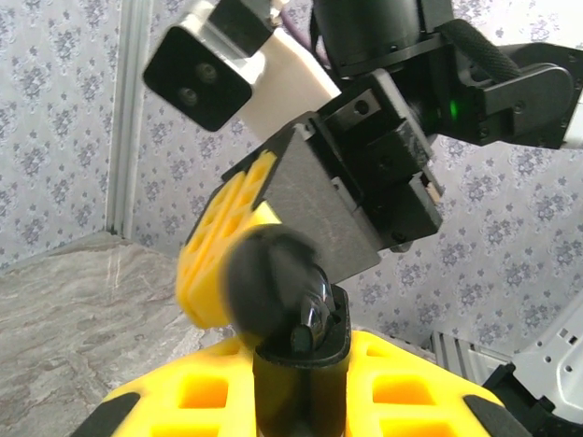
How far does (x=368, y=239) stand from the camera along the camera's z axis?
13.2cm

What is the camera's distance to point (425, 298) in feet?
2.280

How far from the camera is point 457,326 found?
2.265 ft

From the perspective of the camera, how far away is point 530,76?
0.178m

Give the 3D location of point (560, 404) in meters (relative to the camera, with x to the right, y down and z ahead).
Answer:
(0.234, 0.162, 0.318)

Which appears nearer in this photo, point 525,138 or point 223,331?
point 525,138

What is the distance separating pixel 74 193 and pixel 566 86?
0.774 m

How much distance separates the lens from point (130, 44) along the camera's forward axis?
0.712 meters

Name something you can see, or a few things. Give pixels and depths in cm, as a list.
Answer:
- rounded lid [263,279]: 6.6 cm
- charging case [294,406]: 6.6 cm

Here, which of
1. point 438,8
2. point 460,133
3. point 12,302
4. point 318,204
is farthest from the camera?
point 12,302

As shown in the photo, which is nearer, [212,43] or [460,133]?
[212,43]

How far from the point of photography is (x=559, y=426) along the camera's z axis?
1.056ft

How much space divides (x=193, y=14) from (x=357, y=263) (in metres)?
0.104

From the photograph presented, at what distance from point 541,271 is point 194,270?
68.6cm

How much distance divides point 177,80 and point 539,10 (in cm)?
62.0

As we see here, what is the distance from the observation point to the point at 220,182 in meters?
0.759

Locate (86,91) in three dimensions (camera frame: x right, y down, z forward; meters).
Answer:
(-0.381, -0.235, 0.671)

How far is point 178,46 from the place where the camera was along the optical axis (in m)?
0.128
